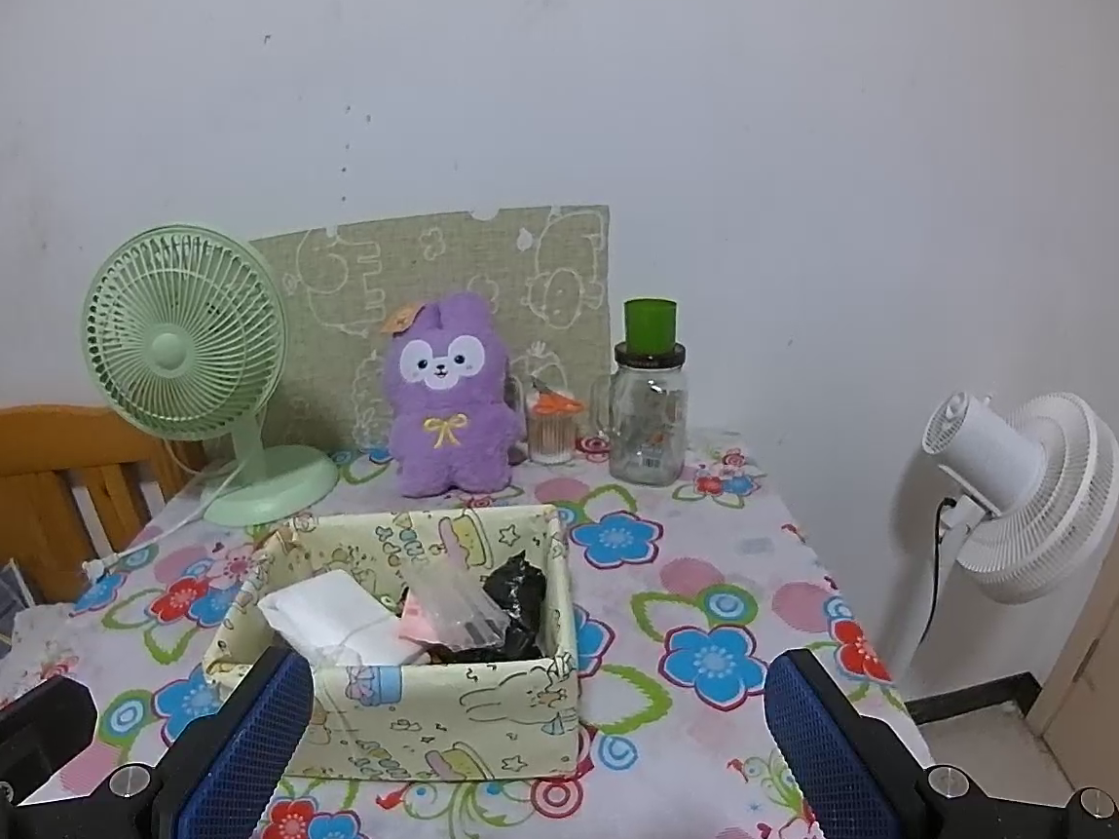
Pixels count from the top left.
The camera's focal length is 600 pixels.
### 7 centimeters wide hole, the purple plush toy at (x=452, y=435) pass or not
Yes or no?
no

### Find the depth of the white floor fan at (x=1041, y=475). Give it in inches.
21.0 inches

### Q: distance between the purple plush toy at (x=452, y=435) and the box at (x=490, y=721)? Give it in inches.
14.3 inches

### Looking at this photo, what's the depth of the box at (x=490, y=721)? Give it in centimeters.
28.2 centimeters

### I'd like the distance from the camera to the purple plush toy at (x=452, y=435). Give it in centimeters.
59.6 centimeters

